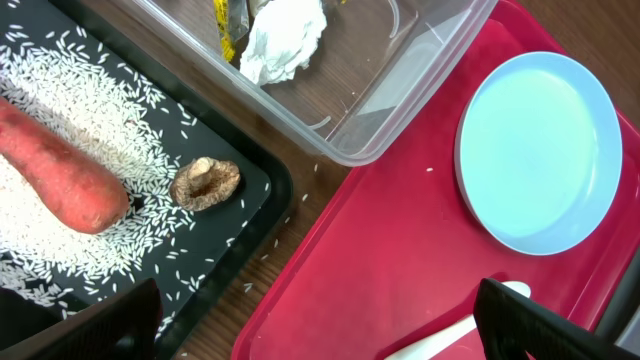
From the tips of the fingers, how far forward along the approach axis is the pale blue plate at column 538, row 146? Measure in centimetres. A rough figure will do.

23

what's the side-to-side gap from the fingers to the black tray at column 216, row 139
Measure in centimetres. A rough figure will do.

left: 8

Operator question: is the carrot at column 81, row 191 to the gripper's left in this view?

yes

how far left-right is the pale blue plate relative to the hand
Measure in centimetres. A rough figure will do.

right: 21

How far does the arm still need to advance before the fingertips are even with the black tray? Measure in centimetres. A rough figure will do.

16

